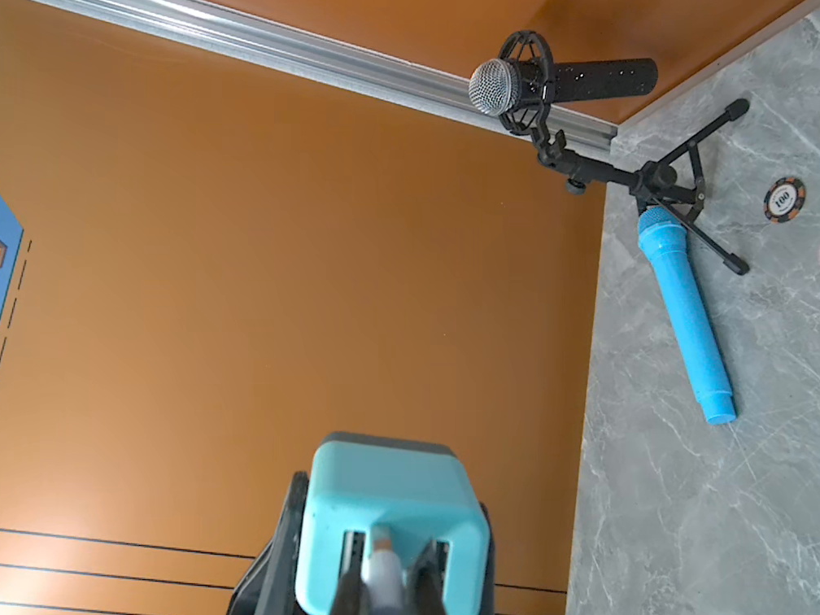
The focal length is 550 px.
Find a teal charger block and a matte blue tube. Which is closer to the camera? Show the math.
Teal charger block: at (390, 484), depth ~ 12.0 cm
Matte blue tube: at (661, 236), depth ~ 59.8 cm
Depths: 12.0 < 59.8
Answer: teal charger block
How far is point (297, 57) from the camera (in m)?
0.751
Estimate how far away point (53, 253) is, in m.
0.671
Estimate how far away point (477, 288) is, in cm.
79.6
